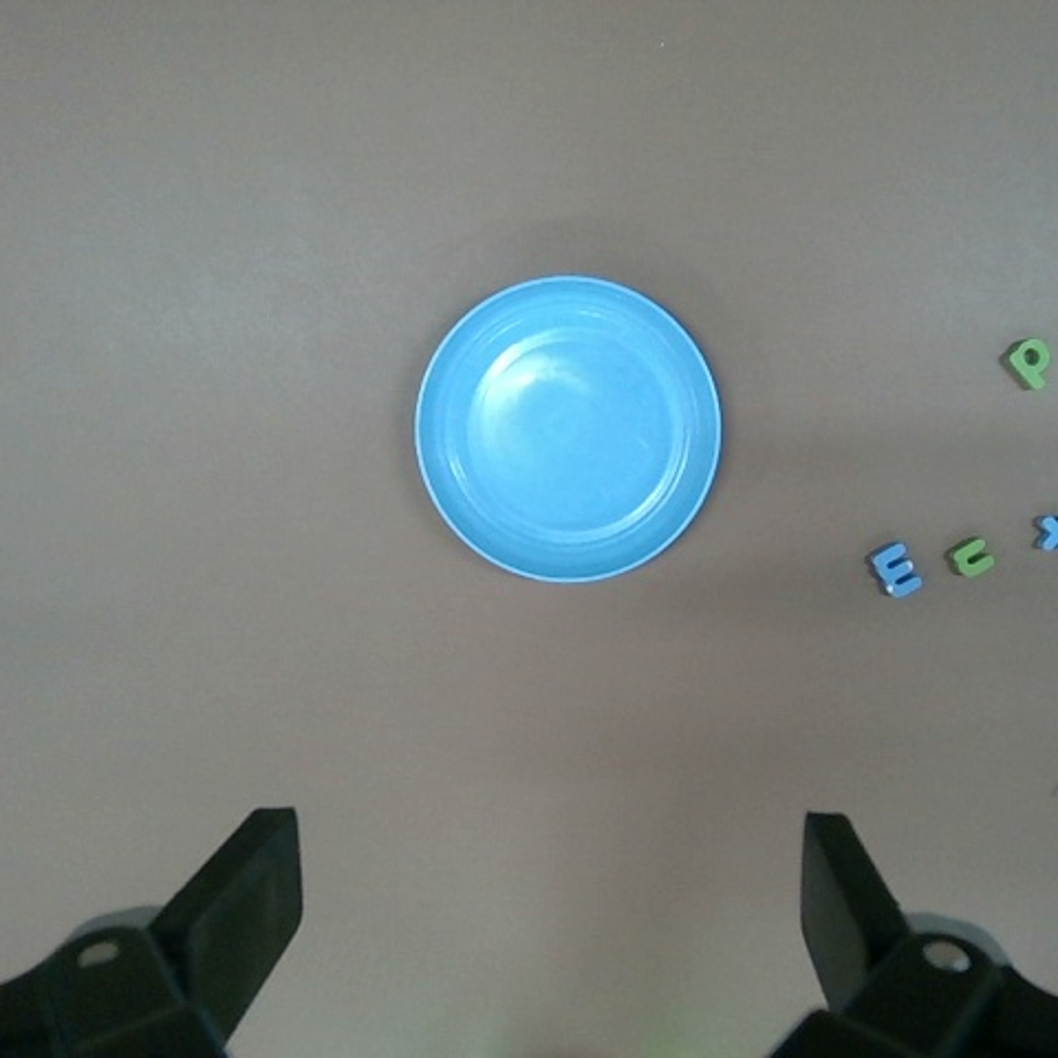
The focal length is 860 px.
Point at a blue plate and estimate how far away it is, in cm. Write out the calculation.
Location: (569, 406)
Edge pixels: (568, 276), (568, 580)
Apparent size = 580 − 276 = 304 px
Real size ≈ 19.9 cm
Depth = focal length × real size / apparent size = 860 × 19.9 / 304 = 56.3 cm
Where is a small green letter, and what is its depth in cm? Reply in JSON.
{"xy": [1030, 353], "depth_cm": 58.3}
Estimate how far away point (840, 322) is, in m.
0.576
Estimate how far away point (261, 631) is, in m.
0.603
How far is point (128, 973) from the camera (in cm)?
10.1
